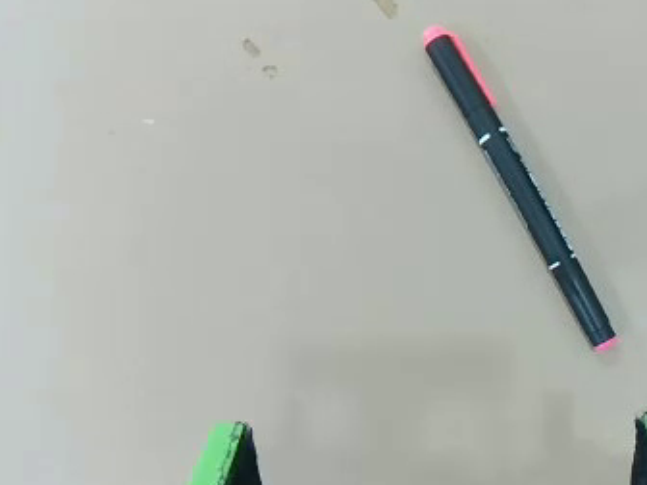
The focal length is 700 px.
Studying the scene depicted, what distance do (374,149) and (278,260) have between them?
0.184 feet

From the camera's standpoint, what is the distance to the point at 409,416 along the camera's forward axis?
0.809 ft

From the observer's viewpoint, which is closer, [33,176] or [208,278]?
[208,278]

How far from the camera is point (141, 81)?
294 millimetres

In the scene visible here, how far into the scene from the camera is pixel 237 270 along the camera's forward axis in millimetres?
271

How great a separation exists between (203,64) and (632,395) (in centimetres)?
21.4

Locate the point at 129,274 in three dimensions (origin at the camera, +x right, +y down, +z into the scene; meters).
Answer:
(-0.081, 0.013, 0.285)

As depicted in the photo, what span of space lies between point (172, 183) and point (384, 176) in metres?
0.089

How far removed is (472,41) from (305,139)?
0.075m

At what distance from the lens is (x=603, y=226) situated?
0.234 m

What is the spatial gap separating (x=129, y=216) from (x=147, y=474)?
0.107 meters

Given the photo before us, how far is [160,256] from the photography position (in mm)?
282

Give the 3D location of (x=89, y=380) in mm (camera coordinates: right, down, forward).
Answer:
(-102, 58, 286)

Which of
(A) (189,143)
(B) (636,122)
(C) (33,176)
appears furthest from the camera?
(C) (33,176)

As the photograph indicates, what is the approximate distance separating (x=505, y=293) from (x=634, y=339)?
0.049 meters

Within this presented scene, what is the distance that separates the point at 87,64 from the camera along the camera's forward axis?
12.00 inches

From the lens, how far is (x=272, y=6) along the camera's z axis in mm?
281

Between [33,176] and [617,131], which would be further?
[33,176]

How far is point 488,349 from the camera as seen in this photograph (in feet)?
0.791

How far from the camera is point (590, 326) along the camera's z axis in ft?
0.740

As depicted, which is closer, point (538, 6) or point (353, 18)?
point (538, 6)

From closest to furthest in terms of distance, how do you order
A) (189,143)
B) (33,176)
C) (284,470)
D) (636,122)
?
(636,122) < (284,470) < (189,143) < (33,176)

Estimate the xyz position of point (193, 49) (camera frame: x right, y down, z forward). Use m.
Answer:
(-0.057, -0.082, 0.289)
